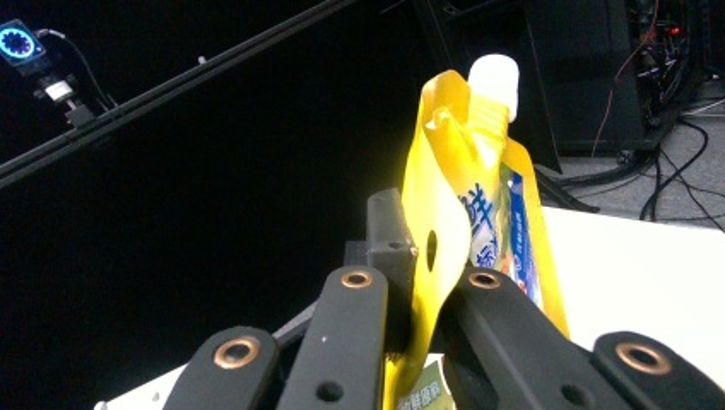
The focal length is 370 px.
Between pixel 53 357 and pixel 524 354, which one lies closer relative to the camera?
pixel 524 354

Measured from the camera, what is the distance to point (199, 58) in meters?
0.958

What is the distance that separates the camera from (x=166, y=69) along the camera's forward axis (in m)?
0.923

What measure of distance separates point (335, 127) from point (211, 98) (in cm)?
37.6

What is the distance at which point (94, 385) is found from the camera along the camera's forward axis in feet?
3.044

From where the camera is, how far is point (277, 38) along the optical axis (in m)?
1.025

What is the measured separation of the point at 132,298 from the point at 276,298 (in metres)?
0.384

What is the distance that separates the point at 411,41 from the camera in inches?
50.53

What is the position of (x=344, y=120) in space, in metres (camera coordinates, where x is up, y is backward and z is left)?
(0.268, -1.185, 0.055)

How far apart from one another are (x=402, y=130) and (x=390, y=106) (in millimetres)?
96

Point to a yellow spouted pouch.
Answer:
(465, 212)

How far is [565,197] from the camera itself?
135.5 cm

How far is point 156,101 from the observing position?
0.893 meters

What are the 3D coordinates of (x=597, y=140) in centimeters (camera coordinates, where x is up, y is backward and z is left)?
(26.6, -154.1, -98.4)

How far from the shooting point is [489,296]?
0.229ft

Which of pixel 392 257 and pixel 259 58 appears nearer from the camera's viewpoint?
pixel 392 257

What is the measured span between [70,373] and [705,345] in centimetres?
118.5
